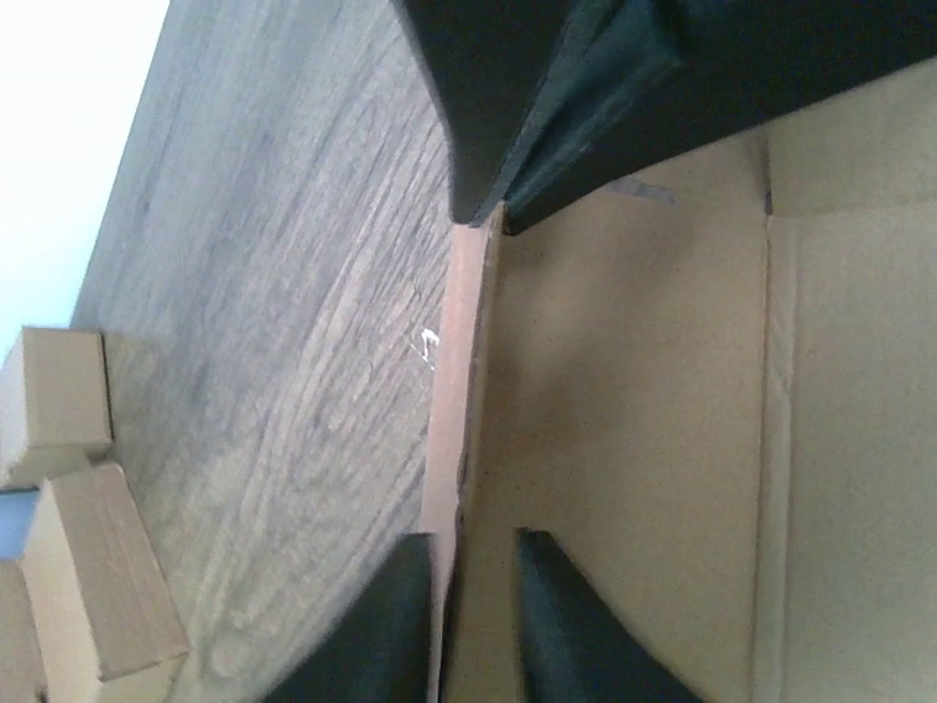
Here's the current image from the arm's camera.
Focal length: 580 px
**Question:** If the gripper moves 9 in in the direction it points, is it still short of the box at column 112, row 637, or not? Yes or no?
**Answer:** No.

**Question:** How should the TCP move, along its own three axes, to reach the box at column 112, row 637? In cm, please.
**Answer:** Left 23.7 cm / down 25.0 cm / forward 18.6 cm.

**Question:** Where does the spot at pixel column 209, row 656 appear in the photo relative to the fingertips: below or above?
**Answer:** Below.

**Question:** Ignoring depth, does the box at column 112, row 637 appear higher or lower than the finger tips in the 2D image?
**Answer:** Lower.

